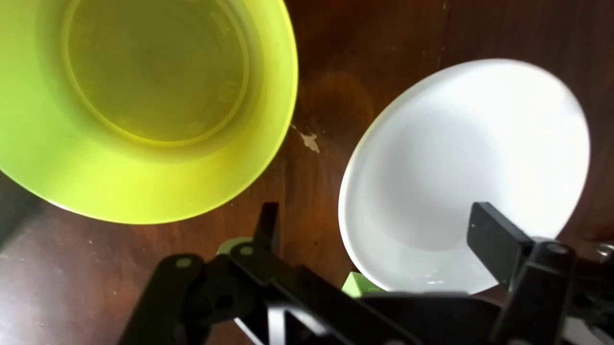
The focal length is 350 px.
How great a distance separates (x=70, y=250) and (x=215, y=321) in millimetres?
133

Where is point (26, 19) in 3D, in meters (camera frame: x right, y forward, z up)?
(-0.112, 0.140, 0.062)

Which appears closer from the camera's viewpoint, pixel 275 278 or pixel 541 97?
pixel 275 278

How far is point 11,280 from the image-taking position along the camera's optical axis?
0.199 m

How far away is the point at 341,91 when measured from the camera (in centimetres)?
18.6

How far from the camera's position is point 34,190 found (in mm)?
135

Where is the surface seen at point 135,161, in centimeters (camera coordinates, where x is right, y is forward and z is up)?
(-8.5, 17.2, 0.7)

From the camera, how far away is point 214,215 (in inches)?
8.02

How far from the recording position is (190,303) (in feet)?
0.300

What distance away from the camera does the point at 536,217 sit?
0.665ft

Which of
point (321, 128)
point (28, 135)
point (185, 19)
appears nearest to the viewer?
point (28, 135)

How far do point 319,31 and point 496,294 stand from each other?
0.749 ft

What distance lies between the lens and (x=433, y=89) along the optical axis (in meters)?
0.162

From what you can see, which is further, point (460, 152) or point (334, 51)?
point (460, 152)

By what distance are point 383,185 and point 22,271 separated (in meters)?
0.209

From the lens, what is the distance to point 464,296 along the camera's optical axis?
96 mm

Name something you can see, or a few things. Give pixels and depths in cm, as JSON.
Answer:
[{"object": "light green block", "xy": [357, 285], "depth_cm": 22.3}]

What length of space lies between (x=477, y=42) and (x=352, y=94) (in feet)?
0.237
